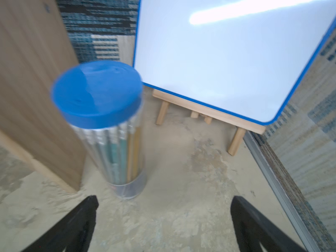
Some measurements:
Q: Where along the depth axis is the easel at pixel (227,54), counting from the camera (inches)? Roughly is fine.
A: 10 inches.
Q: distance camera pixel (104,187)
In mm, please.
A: 258 millimeters.
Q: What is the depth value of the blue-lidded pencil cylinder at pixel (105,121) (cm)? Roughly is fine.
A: 10 centimeters.
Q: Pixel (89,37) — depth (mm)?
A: 397 millimeters.
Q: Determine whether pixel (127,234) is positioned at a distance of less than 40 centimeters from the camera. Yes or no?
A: Yes.
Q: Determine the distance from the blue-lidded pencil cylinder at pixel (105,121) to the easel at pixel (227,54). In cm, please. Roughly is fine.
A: 24 centimeters.
